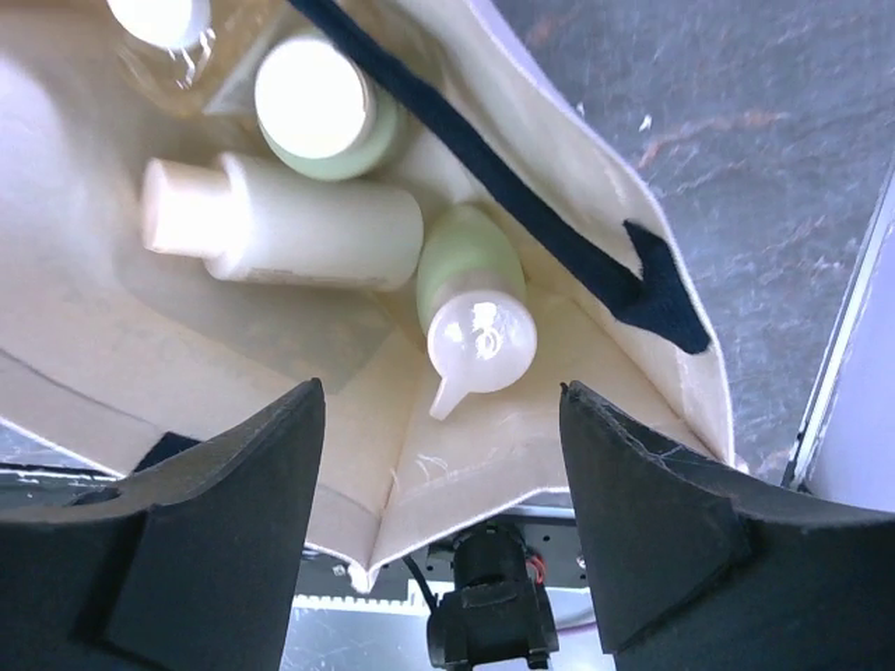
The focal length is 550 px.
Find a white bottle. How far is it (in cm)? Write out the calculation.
Location: (269, 224)
Opposite edges: (143, 210), (421, 232)
Size in pixels = sqrt((421 - 143)^2 + (232 - 210)^2) = 279 px
Physical size: about 15.3 cm
Depth = focal length * physical size / size in pixels = 550 * 15.3 / 279 = 30.2 cm
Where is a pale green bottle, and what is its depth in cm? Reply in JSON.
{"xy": [477, 322], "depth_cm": 23.1}
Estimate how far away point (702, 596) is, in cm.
6.6
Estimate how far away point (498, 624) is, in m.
0.356
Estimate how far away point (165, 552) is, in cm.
6.7
